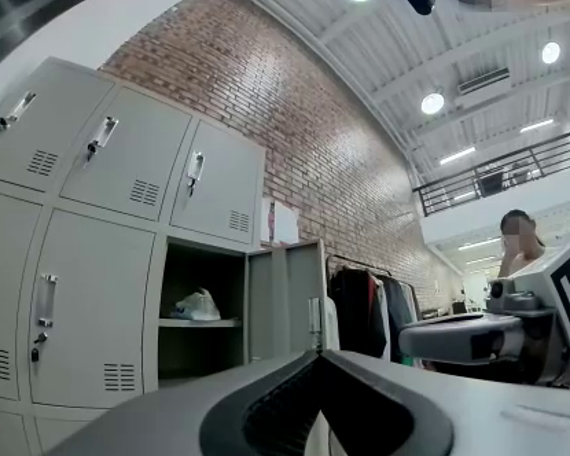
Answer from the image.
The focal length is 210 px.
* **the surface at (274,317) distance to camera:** 0.5m
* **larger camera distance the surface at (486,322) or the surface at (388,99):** the surface at (388,99)
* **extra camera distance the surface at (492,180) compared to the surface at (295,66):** 0.8m
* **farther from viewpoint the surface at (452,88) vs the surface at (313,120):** the surface at (452,88)
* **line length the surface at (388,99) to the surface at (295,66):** 2.9m
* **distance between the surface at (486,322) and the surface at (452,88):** 5.8m
